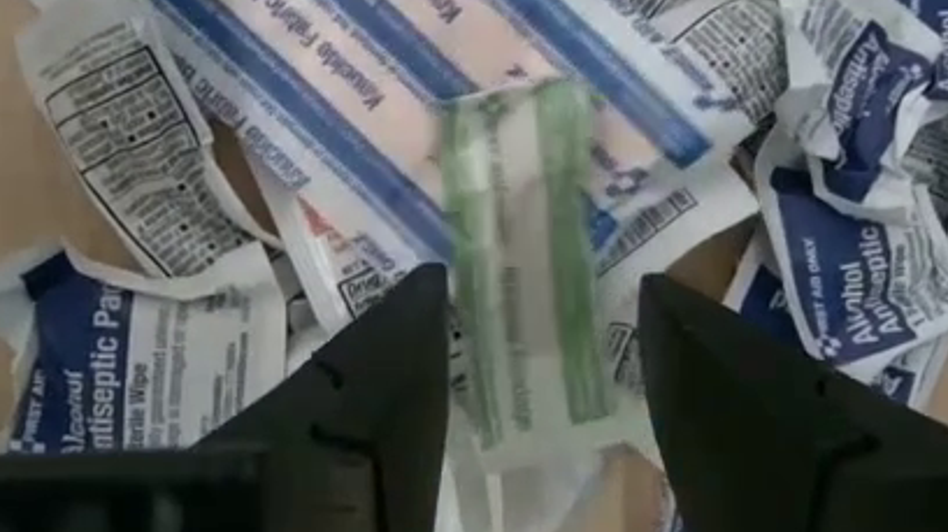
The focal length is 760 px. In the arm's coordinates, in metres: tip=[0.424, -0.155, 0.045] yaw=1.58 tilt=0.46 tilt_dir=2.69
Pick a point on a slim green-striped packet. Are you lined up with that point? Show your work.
Slim green-striped packet: pixel (519, 256)
Where the gripper would land: (537, 297)
Gap right in the picture ≈ -0.003 m
Gap up in the picture ≈ 0.007 m
Picture right, in the arm's axes = (cos(yaw), sin(yaw)) = (cos(1.58), sin(1.58)) = (-0.009, 1.000)
Picture up, in the arm's axes = (-sin(yaw), cos(yaw)) = (-1.000, -0.009)
Move = gap right * picture right + gap up * picture up = -0.003 * (-0.009, 1.000) + 0.007 * (-1.000, -0.009) = (-0.007, -0.003) m
Target = tip + move = (0.424, -0.155) + (-0.007, -0.003) = (0.417, -0.158) m
Length of the move = sqrt((-0.007)^2 + (-0.003)^2) = 0.008 m
Lined up (within 0.02 m)? 0.008 < 0.02, so yes
